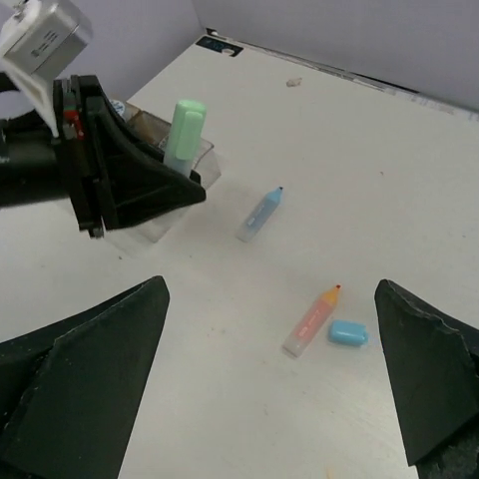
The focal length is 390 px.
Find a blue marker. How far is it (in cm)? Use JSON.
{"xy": [258, 217], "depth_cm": 56.8}
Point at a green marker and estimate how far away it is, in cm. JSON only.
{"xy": [190, 115], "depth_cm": 29.2}
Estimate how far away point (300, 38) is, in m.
0.752
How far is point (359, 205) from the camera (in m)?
0.570
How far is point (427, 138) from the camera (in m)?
0.623
